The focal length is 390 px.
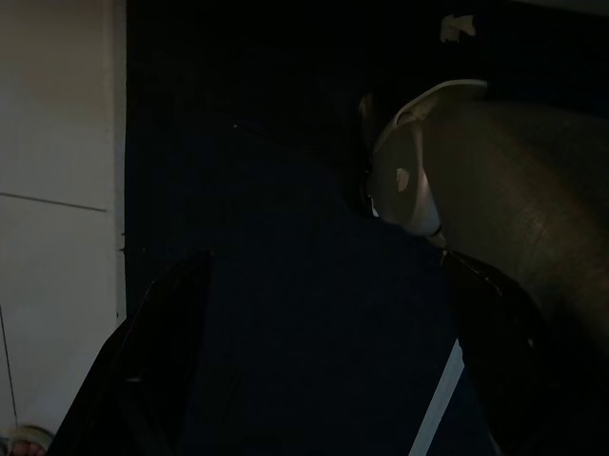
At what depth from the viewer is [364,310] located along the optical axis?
70.2cm

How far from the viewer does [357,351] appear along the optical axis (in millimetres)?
735

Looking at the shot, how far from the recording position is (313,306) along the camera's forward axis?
0.699 metres

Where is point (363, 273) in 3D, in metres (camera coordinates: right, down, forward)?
(0.098, 0.084, 0.676)

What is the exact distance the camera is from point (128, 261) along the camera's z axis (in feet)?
2.209

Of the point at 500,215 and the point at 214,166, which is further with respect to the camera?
the point at 214,166

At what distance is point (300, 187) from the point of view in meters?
0.622

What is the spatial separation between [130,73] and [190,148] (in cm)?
13.3

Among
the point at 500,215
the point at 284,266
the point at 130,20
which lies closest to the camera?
the point at 500,215

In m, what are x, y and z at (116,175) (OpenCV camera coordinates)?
(-0.306, -0.080, 0.619)

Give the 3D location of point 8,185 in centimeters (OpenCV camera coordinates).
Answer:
(-48.3, -6.3, 62.3)

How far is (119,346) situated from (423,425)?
880 mm

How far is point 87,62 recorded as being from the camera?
0.558 meters

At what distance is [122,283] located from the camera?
689mm

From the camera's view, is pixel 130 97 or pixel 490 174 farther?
pixel 130 97

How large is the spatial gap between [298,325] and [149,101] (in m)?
0.451

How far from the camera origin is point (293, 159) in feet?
1.985

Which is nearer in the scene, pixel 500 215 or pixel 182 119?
pixel 500 215

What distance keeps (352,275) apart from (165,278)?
606 millimetres

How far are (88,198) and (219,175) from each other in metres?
0.226

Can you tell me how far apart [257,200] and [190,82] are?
0.664 ft

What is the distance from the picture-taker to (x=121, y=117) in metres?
0.586

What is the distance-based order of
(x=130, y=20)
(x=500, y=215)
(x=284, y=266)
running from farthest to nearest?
(x=284, y=266) > (x=130, y=20) > (x=500, y=215)
